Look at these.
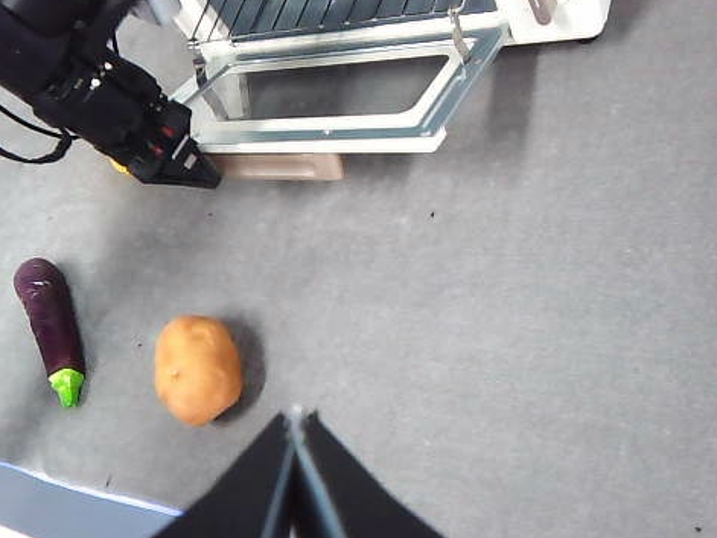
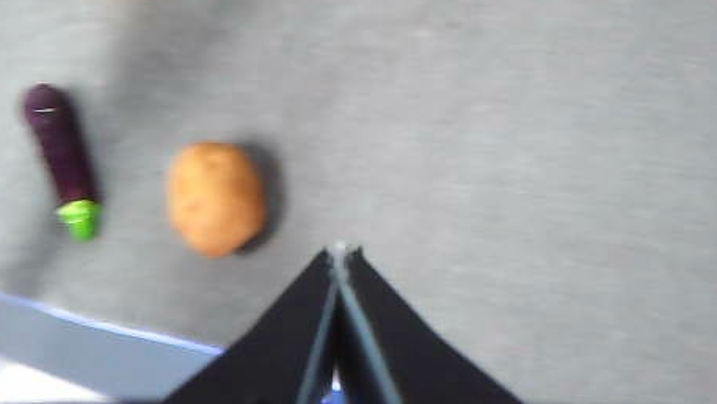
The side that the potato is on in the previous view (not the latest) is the left.
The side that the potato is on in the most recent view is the left.
